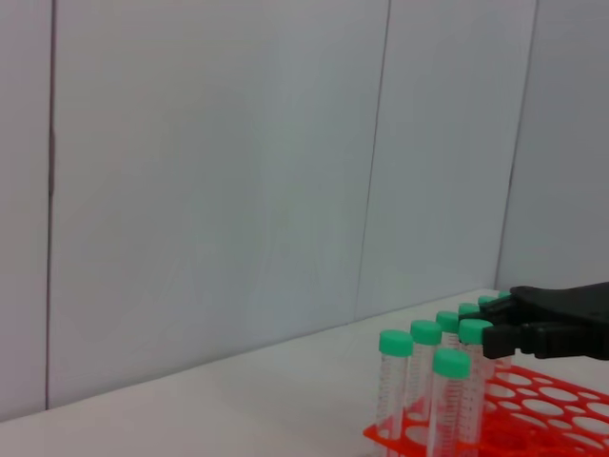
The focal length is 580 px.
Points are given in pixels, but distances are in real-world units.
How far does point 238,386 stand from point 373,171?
0.32 m

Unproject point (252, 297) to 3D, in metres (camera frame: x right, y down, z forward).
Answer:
(-0.048, 0.071, 0.614)

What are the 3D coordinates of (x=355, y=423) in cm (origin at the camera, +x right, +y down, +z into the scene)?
(4.8, 16.2, 49.1)

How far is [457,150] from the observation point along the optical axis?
0.85 meters

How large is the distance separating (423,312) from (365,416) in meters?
0.34

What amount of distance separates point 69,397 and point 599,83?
847mm

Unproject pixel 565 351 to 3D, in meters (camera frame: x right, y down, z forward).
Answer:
(0.162, 0.073, 0.356)

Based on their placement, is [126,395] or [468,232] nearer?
[126,395]

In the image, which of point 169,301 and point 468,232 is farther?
point 468,232

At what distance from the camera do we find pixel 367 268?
749mm

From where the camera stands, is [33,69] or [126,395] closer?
[33,69]

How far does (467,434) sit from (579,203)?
670 mm

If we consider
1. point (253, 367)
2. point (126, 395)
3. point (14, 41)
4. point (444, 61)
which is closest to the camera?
point (14, 41)

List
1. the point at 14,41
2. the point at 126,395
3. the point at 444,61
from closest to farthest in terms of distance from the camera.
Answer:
the point at 14,41 → the point at 126,395 → the point at 444,61

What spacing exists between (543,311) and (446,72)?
1.643ft

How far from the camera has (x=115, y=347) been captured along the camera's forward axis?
1.669 feet

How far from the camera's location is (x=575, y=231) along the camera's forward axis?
3.031 ft

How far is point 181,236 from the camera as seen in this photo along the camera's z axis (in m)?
0.54

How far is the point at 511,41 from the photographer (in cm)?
90.3

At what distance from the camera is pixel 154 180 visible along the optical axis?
19.94 inches

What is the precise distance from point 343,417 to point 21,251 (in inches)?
11.46

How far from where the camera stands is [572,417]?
419 millimetres

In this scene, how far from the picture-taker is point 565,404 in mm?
438
